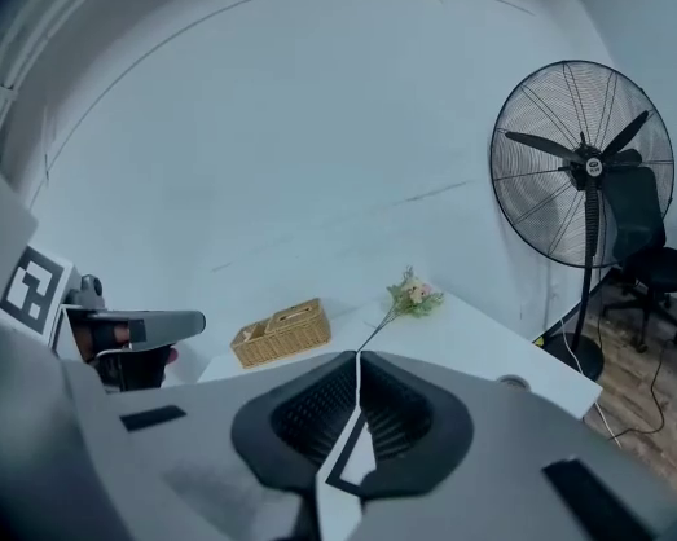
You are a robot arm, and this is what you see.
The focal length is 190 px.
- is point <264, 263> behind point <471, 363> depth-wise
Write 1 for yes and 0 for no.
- 1
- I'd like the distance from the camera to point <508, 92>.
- 441 millimetres.
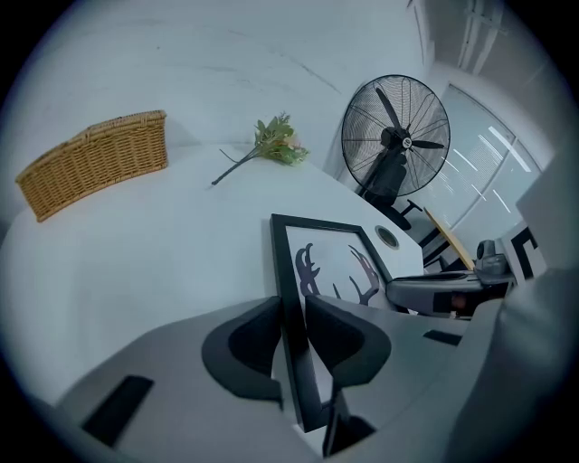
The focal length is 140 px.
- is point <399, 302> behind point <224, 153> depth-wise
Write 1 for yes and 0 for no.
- 0
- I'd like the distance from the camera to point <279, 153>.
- 319 millimetres.
